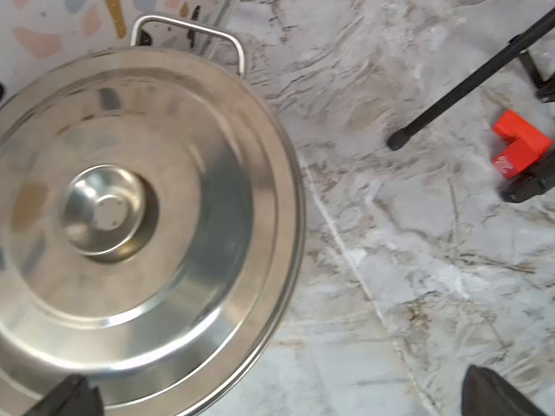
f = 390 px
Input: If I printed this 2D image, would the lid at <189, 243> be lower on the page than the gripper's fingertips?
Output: No.
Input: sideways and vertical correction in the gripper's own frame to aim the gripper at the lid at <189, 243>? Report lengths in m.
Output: The alignment correction needed for the lid at <189, 243> in the gripper frame is 0.061 m to the left and 0.069 m down.
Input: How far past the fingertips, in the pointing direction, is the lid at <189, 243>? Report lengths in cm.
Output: I'd say 14.8 cm.
